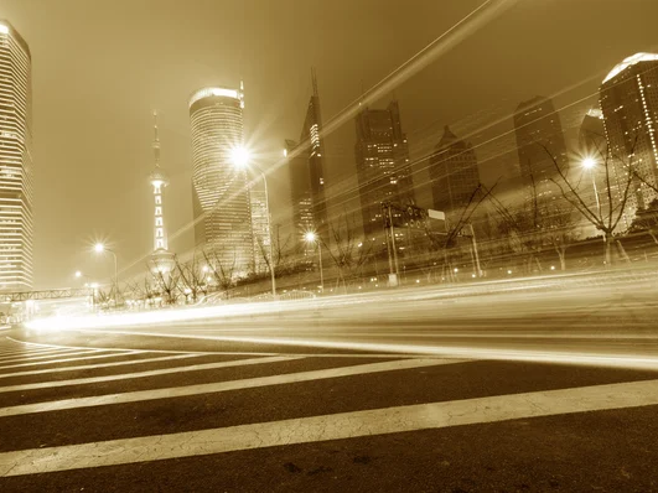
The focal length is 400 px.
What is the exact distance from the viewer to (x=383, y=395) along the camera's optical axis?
3968 millimetres

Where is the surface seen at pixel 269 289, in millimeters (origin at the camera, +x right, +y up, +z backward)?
(-8399, -6037, -56323)

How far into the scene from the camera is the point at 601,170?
1323 inches

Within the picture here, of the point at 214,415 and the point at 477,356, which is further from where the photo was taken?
the point at 477,356

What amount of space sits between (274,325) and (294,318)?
2.02 meters

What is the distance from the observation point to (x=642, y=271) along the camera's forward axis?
44.4 feet

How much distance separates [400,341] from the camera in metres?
7.98

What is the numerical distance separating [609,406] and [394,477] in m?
2.05

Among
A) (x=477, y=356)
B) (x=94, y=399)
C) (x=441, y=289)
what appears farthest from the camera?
(x=441, y=289)

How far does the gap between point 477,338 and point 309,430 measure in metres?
5.47

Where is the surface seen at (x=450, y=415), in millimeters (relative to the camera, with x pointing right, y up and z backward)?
(976, -1364, -3267)

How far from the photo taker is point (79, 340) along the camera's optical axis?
15245mm

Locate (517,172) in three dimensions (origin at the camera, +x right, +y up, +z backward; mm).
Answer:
(20054, 7844, -43466)

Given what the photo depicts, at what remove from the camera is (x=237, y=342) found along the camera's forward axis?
9855 millimetres

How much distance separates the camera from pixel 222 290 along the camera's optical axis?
215ft

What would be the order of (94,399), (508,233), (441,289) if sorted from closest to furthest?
(94,399), (441,289), (508,233)

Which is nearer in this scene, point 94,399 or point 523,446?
point 523,446

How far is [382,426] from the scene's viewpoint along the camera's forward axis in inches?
122

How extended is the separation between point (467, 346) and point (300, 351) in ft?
9.72

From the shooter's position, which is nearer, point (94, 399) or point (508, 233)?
point (94, 399)

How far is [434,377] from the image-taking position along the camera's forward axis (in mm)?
4595

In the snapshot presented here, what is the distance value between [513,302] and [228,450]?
42.9 feet

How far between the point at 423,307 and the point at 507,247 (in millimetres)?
37534
